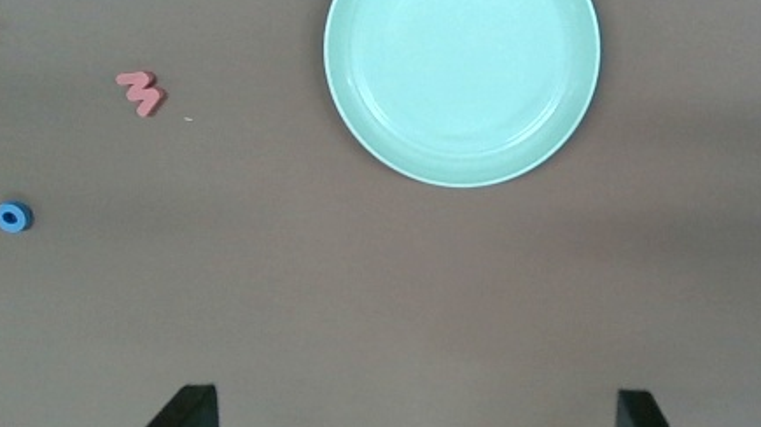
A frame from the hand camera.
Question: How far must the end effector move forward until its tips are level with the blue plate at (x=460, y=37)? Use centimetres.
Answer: 35.5

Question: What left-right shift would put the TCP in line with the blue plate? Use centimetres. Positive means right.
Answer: 0.9

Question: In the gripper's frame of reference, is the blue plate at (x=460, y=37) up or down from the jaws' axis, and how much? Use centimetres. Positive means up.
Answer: 10.9

